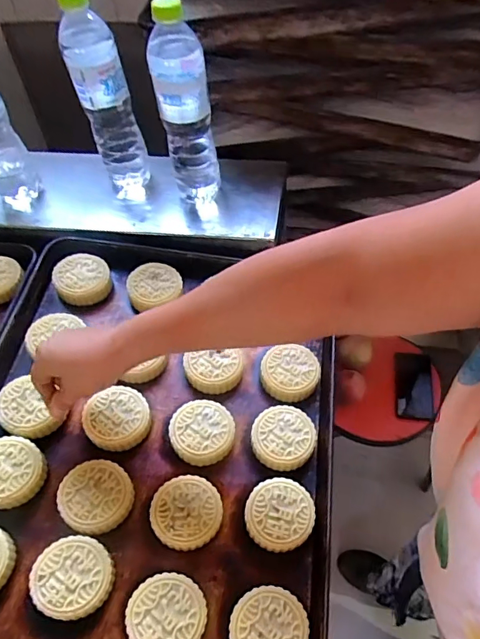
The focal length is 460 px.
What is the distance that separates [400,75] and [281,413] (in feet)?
1.950

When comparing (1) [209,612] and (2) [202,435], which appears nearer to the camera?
(1) [209,612]

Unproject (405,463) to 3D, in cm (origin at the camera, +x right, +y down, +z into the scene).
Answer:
(49.8, 43.7, 131.3)

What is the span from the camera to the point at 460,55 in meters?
0.724

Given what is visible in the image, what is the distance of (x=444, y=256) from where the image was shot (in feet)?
0.851

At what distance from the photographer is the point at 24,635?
0.392 meters

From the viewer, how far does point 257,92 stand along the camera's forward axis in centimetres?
78.0

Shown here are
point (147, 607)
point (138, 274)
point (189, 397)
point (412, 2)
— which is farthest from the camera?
point (412, 2)

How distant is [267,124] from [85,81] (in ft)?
1.147

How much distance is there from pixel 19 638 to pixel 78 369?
0.250 metres

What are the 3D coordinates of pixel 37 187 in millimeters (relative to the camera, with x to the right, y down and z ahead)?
(-298, -188, 733)

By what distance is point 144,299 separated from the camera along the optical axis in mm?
610

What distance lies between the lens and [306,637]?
0.379 m

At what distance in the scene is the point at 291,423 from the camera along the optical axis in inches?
19.92

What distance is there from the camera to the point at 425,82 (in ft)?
2.635

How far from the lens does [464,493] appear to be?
275 millimetres

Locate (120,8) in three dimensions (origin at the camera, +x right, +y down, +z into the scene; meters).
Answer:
(-0.274, -0.714, 1.211)

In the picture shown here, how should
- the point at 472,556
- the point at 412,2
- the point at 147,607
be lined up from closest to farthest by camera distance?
the point at 472,556
the point at 147,607
the point at 412,2

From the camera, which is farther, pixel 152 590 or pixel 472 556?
pixel 152 590

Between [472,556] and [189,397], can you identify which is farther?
[189,397]

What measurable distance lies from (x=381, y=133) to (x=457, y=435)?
0.582 metres

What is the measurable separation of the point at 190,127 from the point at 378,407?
0.642 metres

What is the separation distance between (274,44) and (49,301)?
1.643 ft
